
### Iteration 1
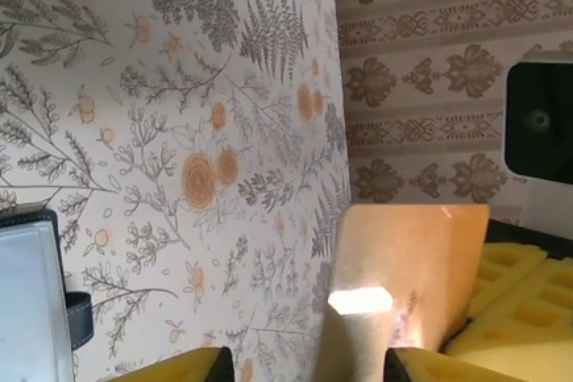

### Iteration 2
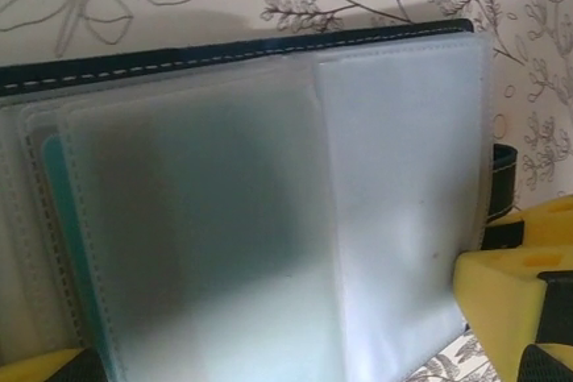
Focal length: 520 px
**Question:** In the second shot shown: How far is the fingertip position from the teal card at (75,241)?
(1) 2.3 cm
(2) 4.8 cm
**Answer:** 2

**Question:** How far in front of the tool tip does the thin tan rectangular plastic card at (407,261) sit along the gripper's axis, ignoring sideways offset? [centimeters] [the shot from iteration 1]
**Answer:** 1.0 cm

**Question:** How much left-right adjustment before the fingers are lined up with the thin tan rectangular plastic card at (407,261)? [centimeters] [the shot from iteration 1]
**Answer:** right: 1.8 cm

